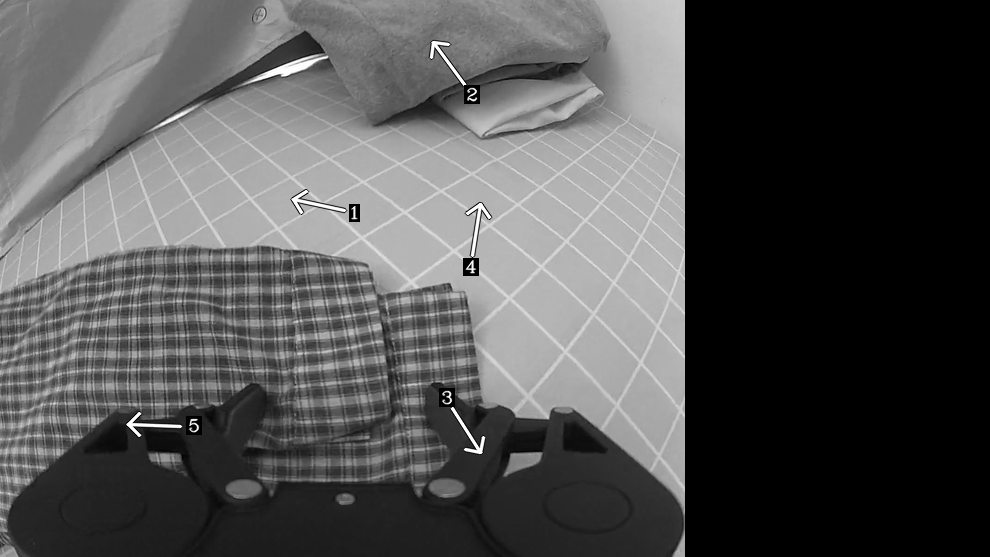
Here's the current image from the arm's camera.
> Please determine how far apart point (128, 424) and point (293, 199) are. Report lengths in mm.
209 millimeters
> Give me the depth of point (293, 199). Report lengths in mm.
257 millimeters
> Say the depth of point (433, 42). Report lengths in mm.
237 millimeters
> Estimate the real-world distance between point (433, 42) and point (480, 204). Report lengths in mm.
149 millimeters
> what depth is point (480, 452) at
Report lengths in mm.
64 millimeters
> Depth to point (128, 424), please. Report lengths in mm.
74 millimeters
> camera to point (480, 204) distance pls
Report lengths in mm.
237 millimeters
